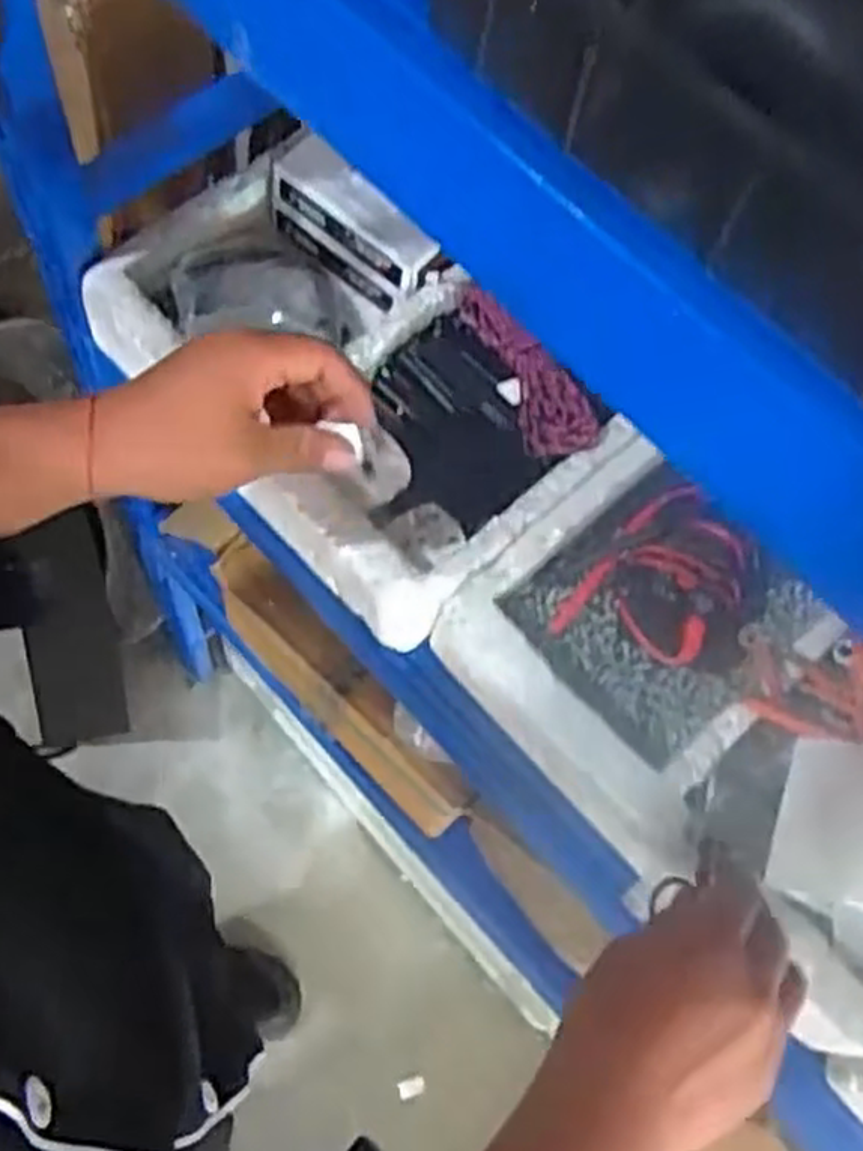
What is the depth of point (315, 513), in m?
0.60
